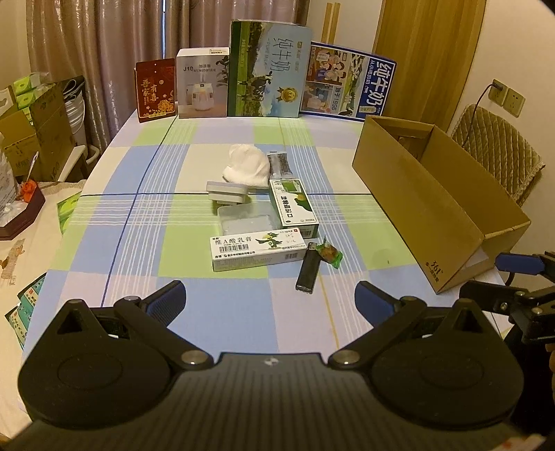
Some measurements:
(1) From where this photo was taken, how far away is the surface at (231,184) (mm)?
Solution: 379 mm.
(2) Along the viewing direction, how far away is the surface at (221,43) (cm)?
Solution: 122.4 cm.
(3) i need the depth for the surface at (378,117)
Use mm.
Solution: 465 mm.
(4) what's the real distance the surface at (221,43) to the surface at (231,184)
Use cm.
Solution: 130.3 cm.
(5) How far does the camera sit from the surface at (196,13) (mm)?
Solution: 1056 mm.
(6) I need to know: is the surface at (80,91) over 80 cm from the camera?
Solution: Yes.
